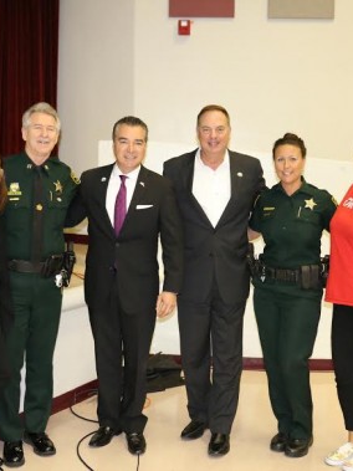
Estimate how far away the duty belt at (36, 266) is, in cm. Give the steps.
Edges: (9, 268), (63, 262)
Actual size ≈ 24.5 cm
Apparent size = √((63 − 9)² + (268 − 262)²) = 54 px
Focal length ≈ 650 px
Depth = focal length × actual size ÷ apparent size = 650 × 24.5 ÷ 54 = 294.9 cm
